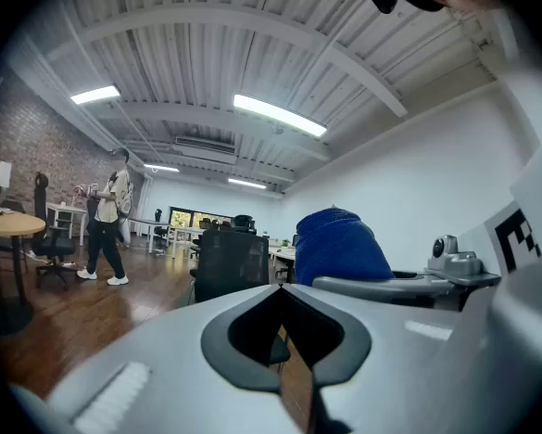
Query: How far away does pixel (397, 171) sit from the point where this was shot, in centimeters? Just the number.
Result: 140
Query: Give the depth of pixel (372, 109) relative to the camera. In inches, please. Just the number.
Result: 59
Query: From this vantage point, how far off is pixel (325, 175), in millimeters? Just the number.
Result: 2940
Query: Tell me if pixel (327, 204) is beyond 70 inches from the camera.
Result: yes
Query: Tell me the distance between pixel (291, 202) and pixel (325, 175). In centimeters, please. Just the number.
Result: 173
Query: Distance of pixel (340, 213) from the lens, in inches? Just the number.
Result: 5
